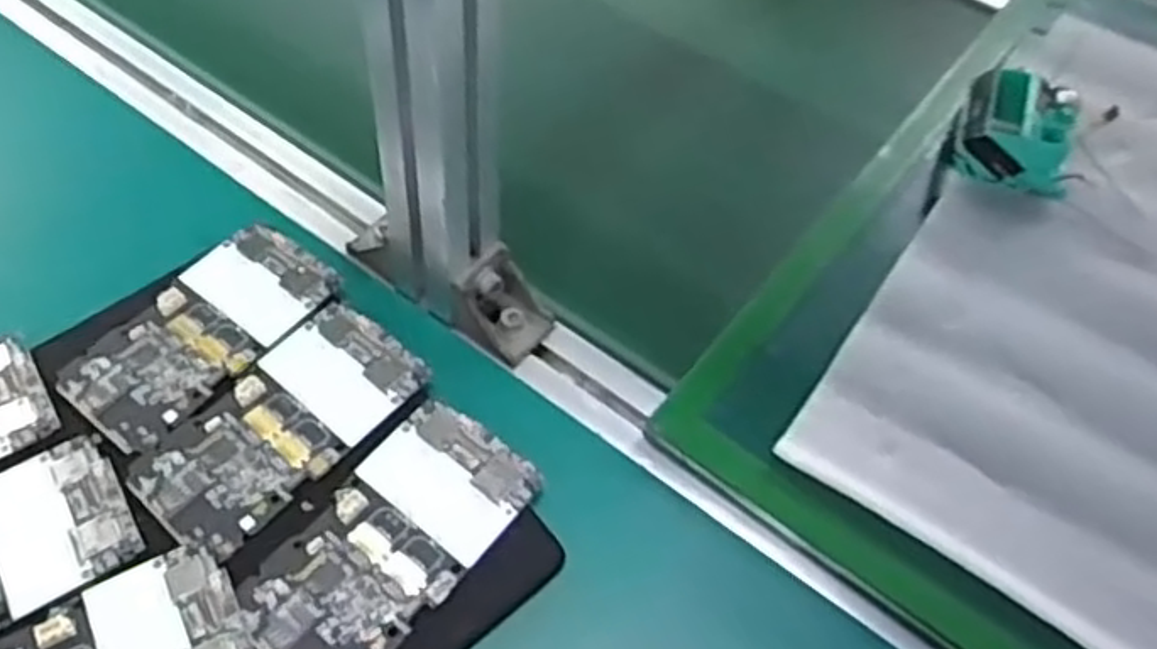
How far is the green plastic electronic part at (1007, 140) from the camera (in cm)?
56.1
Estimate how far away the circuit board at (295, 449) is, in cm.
46.0
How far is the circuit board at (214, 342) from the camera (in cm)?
49.2
